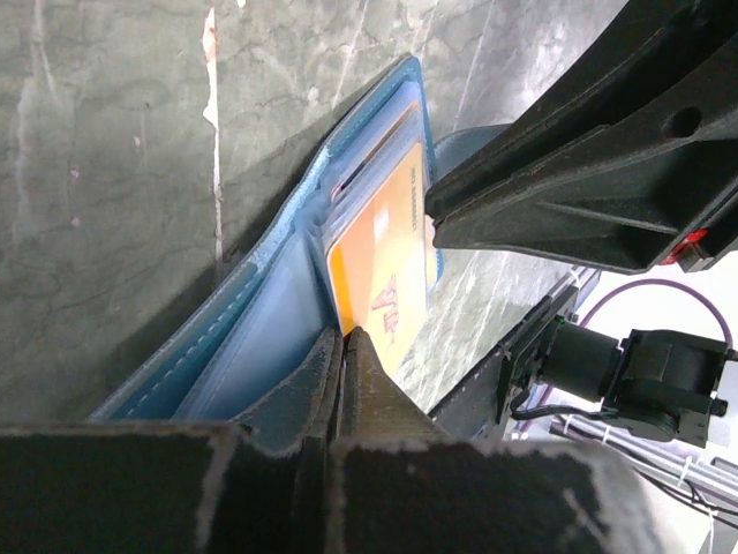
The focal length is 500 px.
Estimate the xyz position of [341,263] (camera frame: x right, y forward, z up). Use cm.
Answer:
(-0.7, 13.1, 0.4)

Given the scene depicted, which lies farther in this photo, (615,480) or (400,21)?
(400,21)

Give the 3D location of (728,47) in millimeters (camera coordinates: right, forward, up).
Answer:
(92, 126, 58)

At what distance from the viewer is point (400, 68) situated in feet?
0.53

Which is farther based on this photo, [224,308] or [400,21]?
[400,21]

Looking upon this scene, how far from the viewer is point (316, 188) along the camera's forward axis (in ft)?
0.44

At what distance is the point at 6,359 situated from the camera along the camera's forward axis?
9.1 cm

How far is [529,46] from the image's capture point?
248mm

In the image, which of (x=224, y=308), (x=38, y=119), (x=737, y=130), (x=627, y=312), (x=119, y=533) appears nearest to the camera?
(x=119, y=533)

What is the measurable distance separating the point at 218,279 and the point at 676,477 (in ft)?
2.57

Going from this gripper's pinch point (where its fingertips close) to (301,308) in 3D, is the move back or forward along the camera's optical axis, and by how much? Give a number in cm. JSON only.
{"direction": "back", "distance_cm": 2.3}

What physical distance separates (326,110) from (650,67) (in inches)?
3.99

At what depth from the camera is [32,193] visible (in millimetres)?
86

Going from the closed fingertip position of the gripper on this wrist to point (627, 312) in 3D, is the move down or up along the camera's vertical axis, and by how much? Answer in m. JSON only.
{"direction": "down", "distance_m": 0.030}

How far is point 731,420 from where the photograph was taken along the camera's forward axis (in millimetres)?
356

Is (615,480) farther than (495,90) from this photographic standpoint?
No

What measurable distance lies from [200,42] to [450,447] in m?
0.10

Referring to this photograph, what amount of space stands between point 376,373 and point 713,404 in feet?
1.21

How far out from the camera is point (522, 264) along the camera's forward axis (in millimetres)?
361

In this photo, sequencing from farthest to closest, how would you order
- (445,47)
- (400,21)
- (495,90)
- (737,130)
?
1. (495,90)
2. (445,47)
3. (400,21)
4. (737,130)

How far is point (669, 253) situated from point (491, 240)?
0.203ft

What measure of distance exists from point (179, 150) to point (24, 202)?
32mm

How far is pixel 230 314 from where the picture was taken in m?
0.11

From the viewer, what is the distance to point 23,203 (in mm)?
86

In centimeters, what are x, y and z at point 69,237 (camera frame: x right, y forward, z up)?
(-5.6, 9.4, 0.8)

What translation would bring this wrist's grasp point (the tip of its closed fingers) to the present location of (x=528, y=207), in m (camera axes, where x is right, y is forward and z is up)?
(0.058, 0.012, 0.041)

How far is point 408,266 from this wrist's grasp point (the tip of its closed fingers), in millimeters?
37
